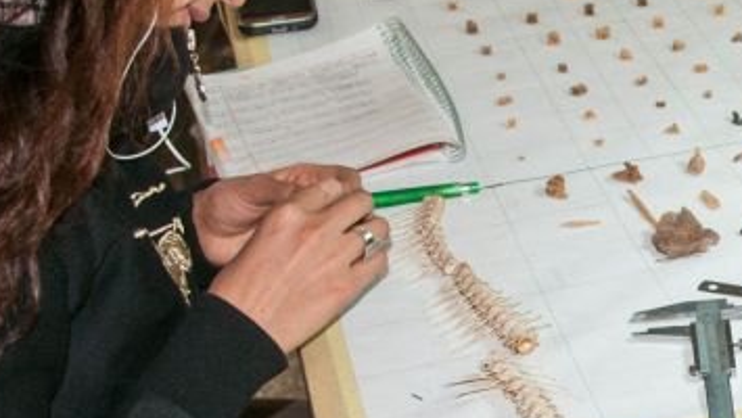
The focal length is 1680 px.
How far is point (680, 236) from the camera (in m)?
1.462
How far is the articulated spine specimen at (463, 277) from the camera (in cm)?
141.1
